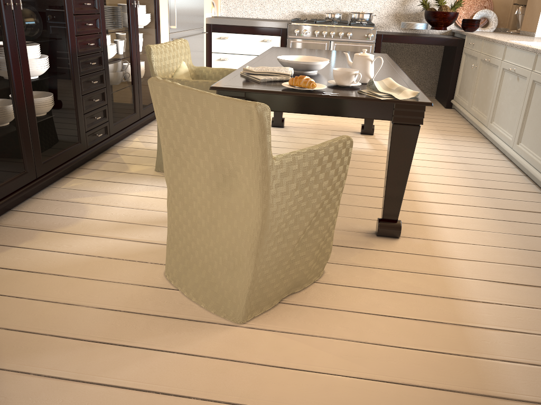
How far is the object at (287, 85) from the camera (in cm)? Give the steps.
Edges: (282, 85), (327, 87)
True size ≈ 19.5 cm
Size in the image = √((327 - 282)² + (87 - 85)²) = 45 px
Focal length ≈ 470 px
Distance from the camera = focal length · true size / size in the image = 470 · 19.5 / 45 = 203.7 cm
